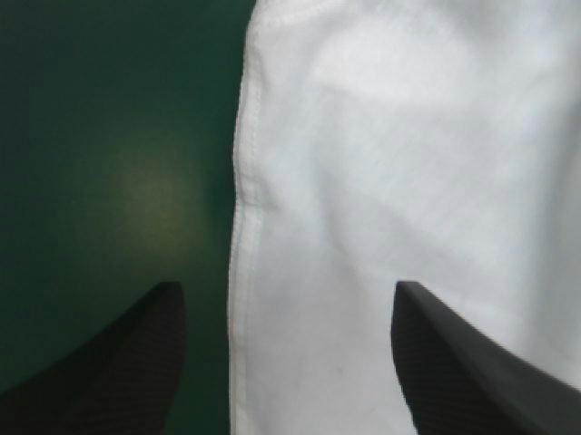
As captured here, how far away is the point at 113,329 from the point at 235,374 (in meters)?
0.093

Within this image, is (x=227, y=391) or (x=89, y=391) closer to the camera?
(x=89, y=391)

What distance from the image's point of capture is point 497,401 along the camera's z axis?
0.067 metres

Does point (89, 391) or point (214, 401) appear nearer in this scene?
point (89, 391)

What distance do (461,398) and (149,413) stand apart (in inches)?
2.43

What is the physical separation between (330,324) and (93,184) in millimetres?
97

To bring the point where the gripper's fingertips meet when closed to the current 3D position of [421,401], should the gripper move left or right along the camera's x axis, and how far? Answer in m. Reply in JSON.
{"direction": "right", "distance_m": 0.028}

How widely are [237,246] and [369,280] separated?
0.048 m

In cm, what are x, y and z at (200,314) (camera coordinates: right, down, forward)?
(-3.1, 4.3, 16.2)

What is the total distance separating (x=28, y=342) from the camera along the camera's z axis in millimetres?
171

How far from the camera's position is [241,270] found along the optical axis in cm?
16.3

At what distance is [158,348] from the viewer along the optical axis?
0.324 ft

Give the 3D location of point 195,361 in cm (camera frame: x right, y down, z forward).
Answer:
(-3.4, 6.2, 17.0)

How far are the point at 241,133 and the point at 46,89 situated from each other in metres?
0.065

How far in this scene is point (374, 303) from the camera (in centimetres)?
15.9

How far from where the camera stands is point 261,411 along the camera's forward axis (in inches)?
6.86

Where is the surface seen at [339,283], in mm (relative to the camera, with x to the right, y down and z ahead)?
(18, 31, 159)

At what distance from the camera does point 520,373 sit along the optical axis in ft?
0.248

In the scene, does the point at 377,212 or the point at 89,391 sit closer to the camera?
the point at 89,391

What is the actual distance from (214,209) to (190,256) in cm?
1.9

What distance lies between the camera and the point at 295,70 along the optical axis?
0.145m

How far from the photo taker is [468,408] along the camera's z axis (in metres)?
0.075

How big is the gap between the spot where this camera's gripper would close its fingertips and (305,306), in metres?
0.044

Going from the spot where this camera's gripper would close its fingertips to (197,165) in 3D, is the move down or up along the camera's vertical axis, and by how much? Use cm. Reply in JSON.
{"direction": "up", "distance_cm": 4.2}

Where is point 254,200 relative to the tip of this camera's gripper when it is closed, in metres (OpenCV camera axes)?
(-0.013, -0.030, 0.035)
